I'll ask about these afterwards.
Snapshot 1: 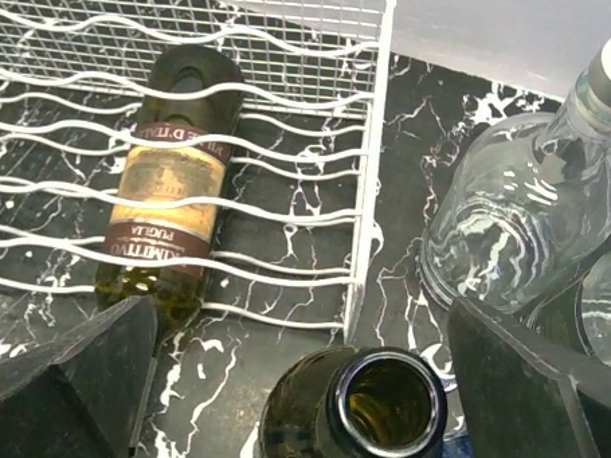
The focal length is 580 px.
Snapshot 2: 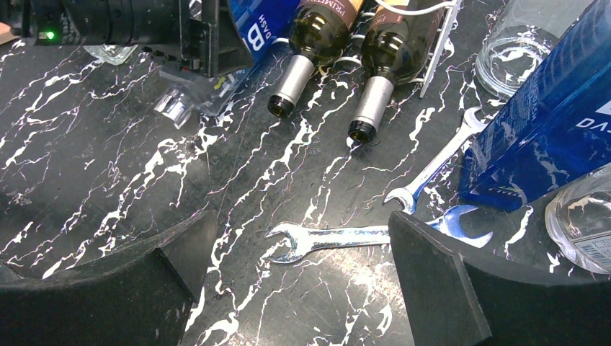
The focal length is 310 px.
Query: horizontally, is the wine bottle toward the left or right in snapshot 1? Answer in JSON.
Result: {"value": "left"}
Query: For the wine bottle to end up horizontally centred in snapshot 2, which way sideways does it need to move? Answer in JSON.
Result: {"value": "left"}
